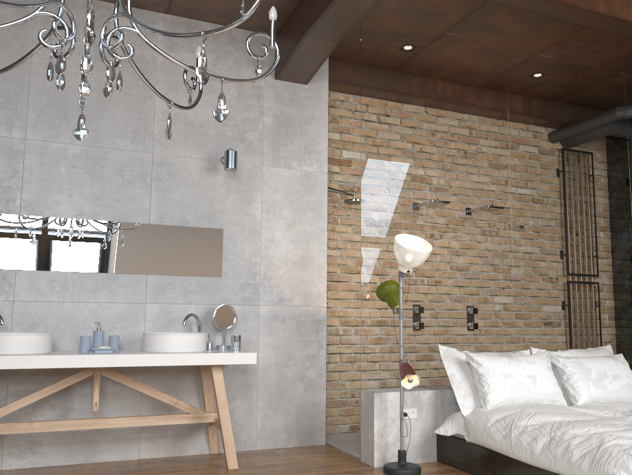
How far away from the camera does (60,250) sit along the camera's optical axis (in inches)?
170

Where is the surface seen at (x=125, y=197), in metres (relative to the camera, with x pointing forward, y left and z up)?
(4.54, 1.41, 0.29)

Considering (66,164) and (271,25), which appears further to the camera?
(66,164)

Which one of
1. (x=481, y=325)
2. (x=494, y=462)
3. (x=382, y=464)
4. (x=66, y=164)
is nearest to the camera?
(x=494, y=462)

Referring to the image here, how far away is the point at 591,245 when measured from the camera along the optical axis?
539cm

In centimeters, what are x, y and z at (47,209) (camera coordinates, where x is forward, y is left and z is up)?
(433, 189, 20)

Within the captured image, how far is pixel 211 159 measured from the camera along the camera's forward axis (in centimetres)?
482

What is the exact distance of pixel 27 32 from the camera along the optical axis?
14.5 feet

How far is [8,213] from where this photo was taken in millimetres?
4228

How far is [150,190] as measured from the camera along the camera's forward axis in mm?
4616

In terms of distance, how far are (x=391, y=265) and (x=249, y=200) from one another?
4.09ft

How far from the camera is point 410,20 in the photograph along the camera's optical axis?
191 inches

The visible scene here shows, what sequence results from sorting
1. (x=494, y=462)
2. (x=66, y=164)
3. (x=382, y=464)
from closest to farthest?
(x=494, y=462)
(x=382, y=464)
(x=66, y=164)

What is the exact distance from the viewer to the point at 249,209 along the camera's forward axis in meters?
4.89

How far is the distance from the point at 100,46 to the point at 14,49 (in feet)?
8.08

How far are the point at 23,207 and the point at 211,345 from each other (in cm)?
162

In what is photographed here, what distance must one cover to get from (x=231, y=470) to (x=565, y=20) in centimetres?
391

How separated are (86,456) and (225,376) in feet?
3.55

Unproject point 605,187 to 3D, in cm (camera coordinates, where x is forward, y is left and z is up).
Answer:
(554, -266, 46)

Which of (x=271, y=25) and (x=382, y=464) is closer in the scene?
(x=271, y=25)

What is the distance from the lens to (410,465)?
4.01 metres

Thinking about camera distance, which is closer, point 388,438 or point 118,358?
point 118,358

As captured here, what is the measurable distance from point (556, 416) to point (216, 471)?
2.21 m
